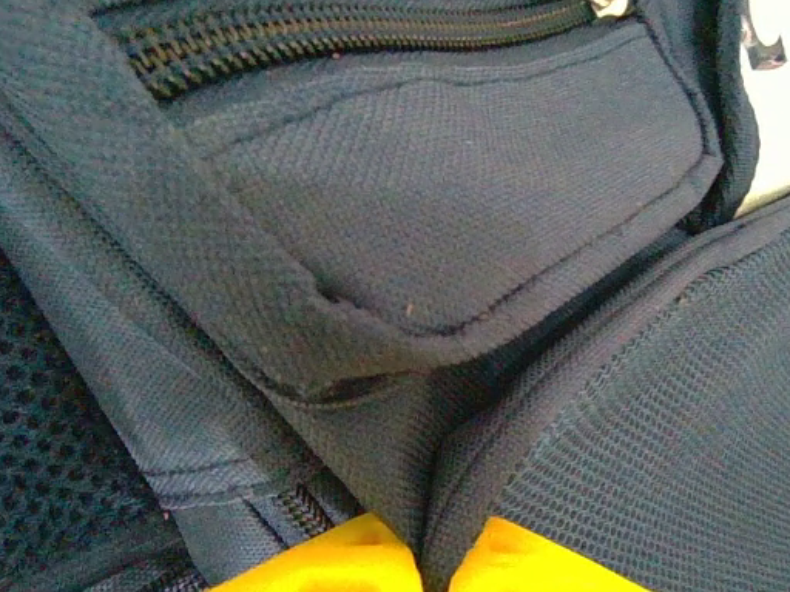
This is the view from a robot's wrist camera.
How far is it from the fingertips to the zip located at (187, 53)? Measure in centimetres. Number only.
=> 7.6
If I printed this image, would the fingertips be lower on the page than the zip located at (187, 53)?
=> yes
